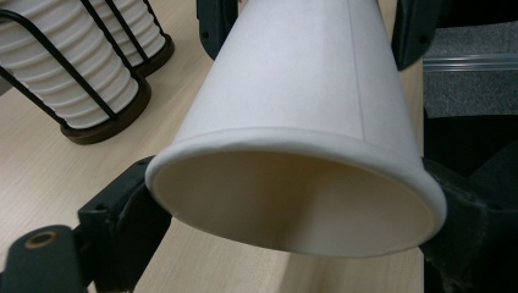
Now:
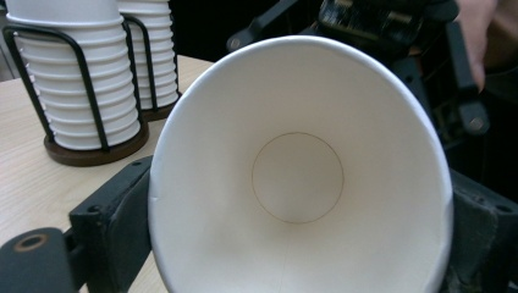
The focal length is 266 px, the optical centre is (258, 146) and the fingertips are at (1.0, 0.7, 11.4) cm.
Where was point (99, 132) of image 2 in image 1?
[99, 103]
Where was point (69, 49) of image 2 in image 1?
[18, 26]
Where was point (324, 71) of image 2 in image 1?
out of view
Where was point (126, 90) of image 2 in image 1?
[103, 51]
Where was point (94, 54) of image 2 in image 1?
[47, 22]
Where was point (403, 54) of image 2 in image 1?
out of view
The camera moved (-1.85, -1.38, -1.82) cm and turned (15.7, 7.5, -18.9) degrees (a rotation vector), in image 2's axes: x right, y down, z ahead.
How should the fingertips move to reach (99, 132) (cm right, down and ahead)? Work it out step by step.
Same point in image 1: (99, 103)
Lens distortion: small
Without the rotation = (99, 103) rotated by (-15.7, -7.5, 18.9) degrees = (67, 117)
Disparity in x = 67 - 99 = -32 px
Pixels from centre = 67 - 258 = -191 px
Depth = (focal length · move right - pixels from centre · move ahead) / disparity = (266 · (-1.85) - (-191) · (-1.82)) / (-32) = (-492.1 - 347.62) / (-32) = -839.72 / (-32) = 26.2 cm
Right of the camera = (x - centre x) · depth / focal length = (99 - 258) · 26.2 / 266 = -15.7 cm
Down from the camera = (y - centre y) · depth / focal length = (132 - 146) · 26.2 / 266 = -1.4 cm
From the fingertips = (right, down, depth) - fingertips = (-15.7, -1.4, 26.2) - (1.0, 0.7, 11.4) = (-16.7, -2.1, 14.8) cm
Is that point where the fingertips would close? no
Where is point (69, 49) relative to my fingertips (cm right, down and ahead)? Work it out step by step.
Same point in image 1: (18, 26)
Lens distortion: small
Without the rotation = (18, 26) rotated by (-15.7, -7.5, 18.9) degrees = (26, 22)
Disparity in x = 26 - 69 = -43 px
Pixels from centre = 26 - 258 = -232 px
Depth = (focal length · move right - pixels from centre · move ahead) / disparity = (266 · (-1.85) - (-232) · (-1.82)) / (-43) = (-492.1 - 422.24) / (-43) = -914.34 / (-43) = 21.3 cm
Right of the camera ≈ -15.4 cm
Down from the camera ≈ -7.9 cm
From the fingertips = (right, down, depth) - fingertips = (-15.4, -7.9, 21.3) - (1.0, 0.7, 11.4) = (-16.4, -8.6, 9.9) cm
Is that point where the fingertips would close? no
